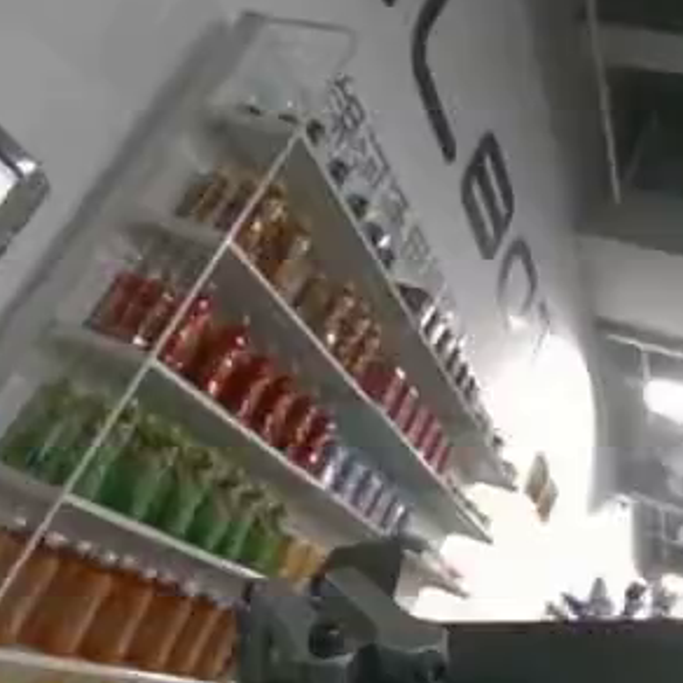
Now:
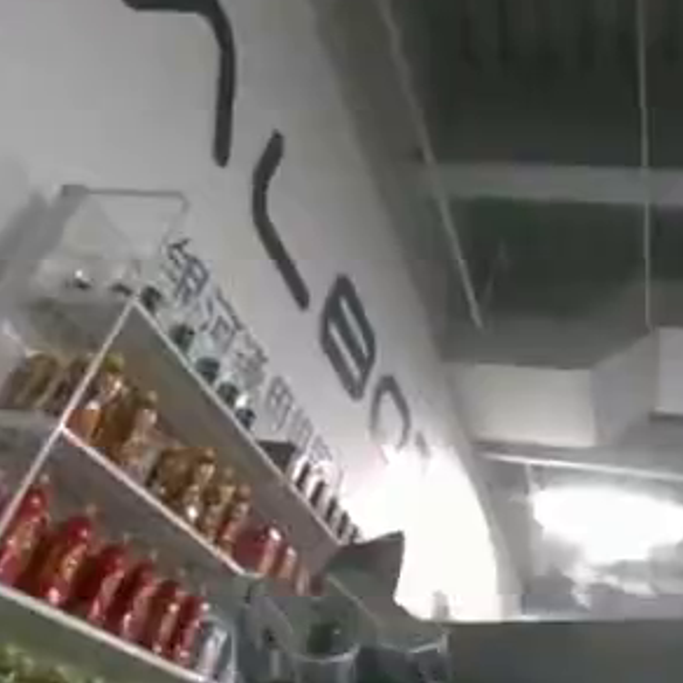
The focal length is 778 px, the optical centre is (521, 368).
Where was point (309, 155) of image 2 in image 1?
[473, 3]
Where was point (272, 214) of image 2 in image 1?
[430, 60]
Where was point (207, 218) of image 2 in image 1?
[370, 58]
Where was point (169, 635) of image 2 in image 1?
[302, 442]
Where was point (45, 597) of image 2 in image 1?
[205, 389]
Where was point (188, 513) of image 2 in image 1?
[327, 338]
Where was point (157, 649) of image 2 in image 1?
[291, 452]
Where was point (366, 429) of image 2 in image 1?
[493, 288]
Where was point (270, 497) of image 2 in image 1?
[399, 337]
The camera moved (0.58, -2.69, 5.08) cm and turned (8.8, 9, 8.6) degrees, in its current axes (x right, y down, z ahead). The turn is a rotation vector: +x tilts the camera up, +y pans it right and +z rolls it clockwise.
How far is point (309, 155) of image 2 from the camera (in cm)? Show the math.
In image 1: (473, 3)
Lens distortion: small
With the camera's turn undone = (473, 3) rotated by (-8.8, -9, -8.6) degrees = (310, 152)
Shift in y = 152 − 155 = -3 px, too small to triangulate
Estimated depth ≈ 341.3 cm
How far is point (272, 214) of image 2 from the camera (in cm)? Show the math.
In image 1: (430, 60)
Lens distortion: small
With the camera's turn undone = (430, 60) rotated by (-8.8, -9, -8.6) degrees = (274, 209)
Shift in y = 209 − 214 = -5 px, too small to triangulate
Estimated depth ≈ 314.8 cm
